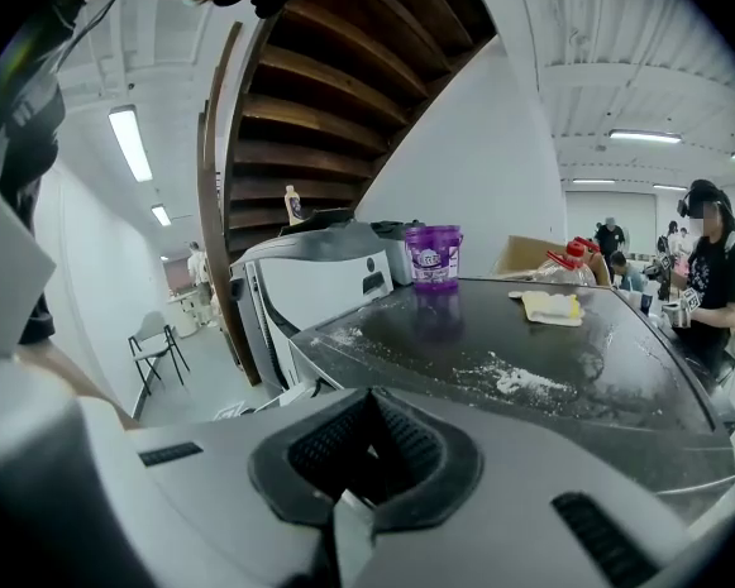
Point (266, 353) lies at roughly 74 cm from the camera.
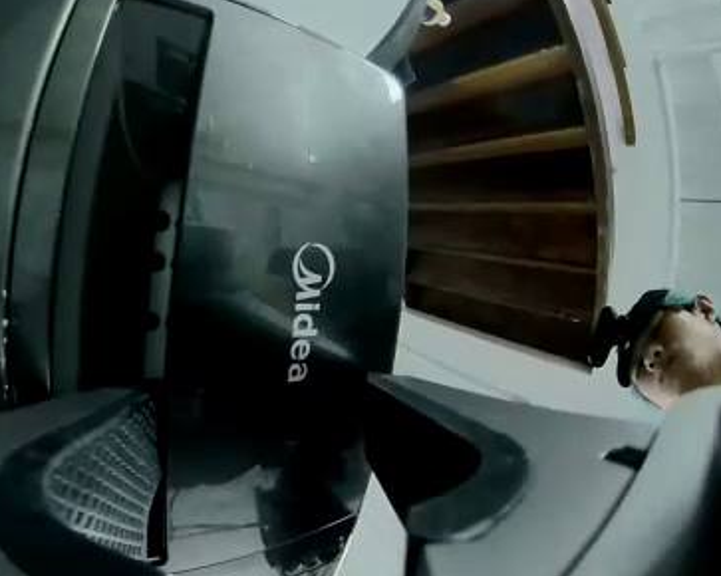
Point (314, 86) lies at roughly 9 cm from the camera.
